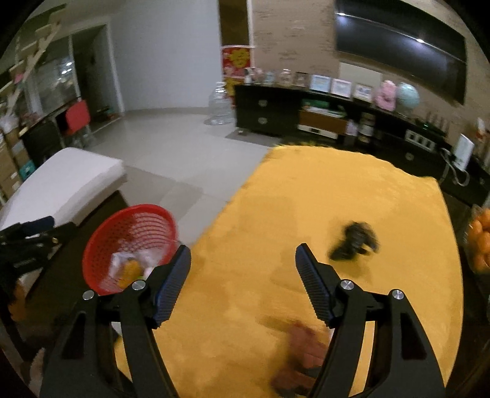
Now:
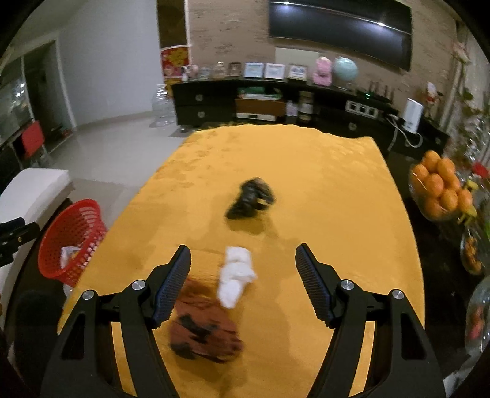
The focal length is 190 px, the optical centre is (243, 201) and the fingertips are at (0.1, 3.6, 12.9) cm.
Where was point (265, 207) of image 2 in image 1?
[366, 252]
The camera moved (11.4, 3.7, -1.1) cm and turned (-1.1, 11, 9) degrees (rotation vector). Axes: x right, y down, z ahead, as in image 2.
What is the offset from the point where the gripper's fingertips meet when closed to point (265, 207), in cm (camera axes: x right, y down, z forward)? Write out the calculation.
Same point in image 1: (366, 252)
Lens distortion: too large to triangulate
Depth by eye ≈ 28.1 cm
Right of the camera = (x − centre x) × depth / focal length = (265 − 243) × 28.1 / 190 = 3.3 cm
Down from the camera = (y − centre y) × depth / focal length = (207 − 201) × 28.1 / 190 = 0.9 cm
Offset = (right, down, depth) − fingertips = (3.3, 0.9, 28.1) − (0.1, 3.6, 12.9) = (3.2, -2.7, 15.2) cm
Between the fingers? no
